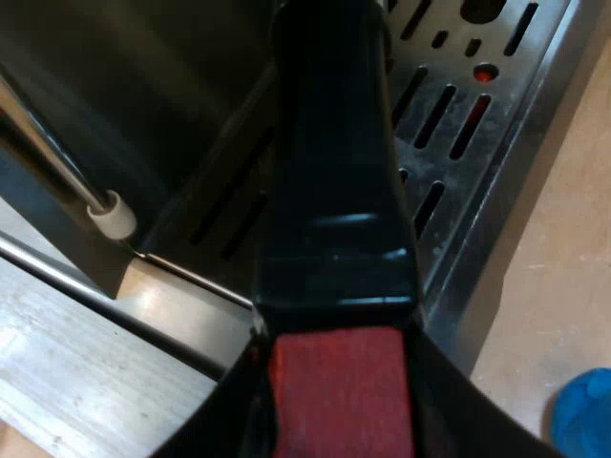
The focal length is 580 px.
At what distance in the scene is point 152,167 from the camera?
0.224 m

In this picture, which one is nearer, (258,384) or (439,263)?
(258,384)

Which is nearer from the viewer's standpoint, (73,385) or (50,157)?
(50,157)

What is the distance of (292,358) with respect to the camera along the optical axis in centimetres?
8.6

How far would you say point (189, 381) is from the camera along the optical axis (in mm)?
210

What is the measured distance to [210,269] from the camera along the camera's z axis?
225mm

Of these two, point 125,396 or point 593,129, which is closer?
point 125,396

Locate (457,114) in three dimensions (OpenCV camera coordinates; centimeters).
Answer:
(6.1, -5.5, 24.7)

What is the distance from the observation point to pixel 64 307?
0.233m

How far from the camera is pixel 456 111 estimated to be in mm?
248

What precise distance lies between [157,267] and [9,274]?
67mm

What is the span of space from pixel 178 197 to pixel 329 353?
17.1 centimetres

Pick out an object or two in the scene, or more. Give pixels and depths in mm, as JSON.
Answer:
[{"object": "drip tray", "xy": [458, 105], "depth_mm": 249}, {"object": "blue tamper", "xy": [584, 415], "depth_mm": 216}]

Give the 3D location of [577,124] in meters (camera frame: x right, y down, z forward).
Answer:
(0.137, -0.062, 0.304)

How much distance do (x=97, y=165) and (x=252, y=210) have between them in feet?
0.207

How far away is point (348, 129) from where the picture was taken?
4.13 inches

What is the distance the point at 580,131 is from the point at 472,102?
8.8cm

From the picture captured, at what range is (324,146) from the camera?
10.3 centimetres
